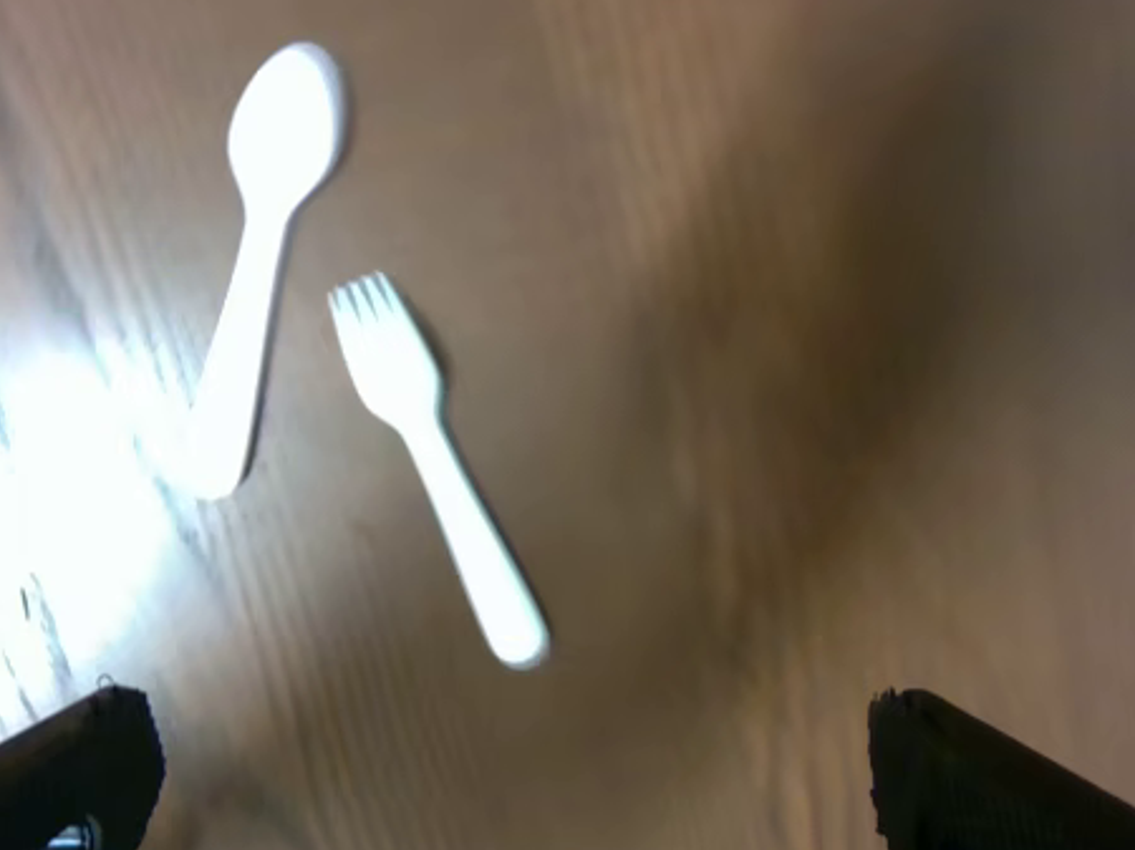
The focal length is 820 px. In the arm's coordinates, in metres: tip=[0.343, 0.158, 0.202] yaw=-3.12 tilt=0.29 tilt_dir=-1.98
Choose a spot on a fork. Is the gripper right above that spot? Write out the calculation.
Fork: at (389, 359)
Spot straight below the gripper: (432, 425)
Gap right in the picture ~ -0.015 m
Gap up in the picture ~ 0.024 m
Picture right, in the arm's axes = (cos(yaw), sin(yaw)) = (cos(-3.12), sin(-3.12)) = (-1.000, -0.022)
Picture up, in the arm's axes = (-sin(yaw), cos(yaw)) = (0.022, -1.000)
Move = gap right * picture right + gap up * picture up = -0.015 * (-1.000, -0.022) + 0.024 * (0.022, -1.000) = (0.016, -0.024) m
Goal = tip + move = (0.343, 0.158) + (0.016, -0.024) = (0.359, 0.134) m
Distance to move = sqrt(0.016**2 + (-0.024)**2) = 0.029 m
Lined up (within 0.02 m)? 0.029 >= 0.02, so no
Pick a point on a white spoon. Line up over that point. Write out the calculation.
White spoon: at (288, 124)
Spot straight below the gripper: (432, 425)
Gap right in the picture ~ -0.048 m
Gap up in the picture ~ 0.104 m
Picture right, in the arm's axes = (cos(yaw), sin(yaw)) = (cos(-3.12), sin(-3.12)) = (-1.000, -0.022)
Picture up, in the arm's axes = (-sin(yaw), cos(yaw)) = (0.022, -1.000)
Move = gap right * picture right + gap up * picture up = -0.048 * (-1.000, -0.022) + 0.104 * (0.022, -1.000) = (0.050, -0.103) m
Goal = tip + move = (0.343, 0.158) + (0.050, -0.103) = (0.393, 0.055) m
Distance to move = sqrt(0.050**2 + (-0.103)**2) = 0.114 m
Lined up before moving (within 0.02 m)? 0.114 >= 0.02, so no
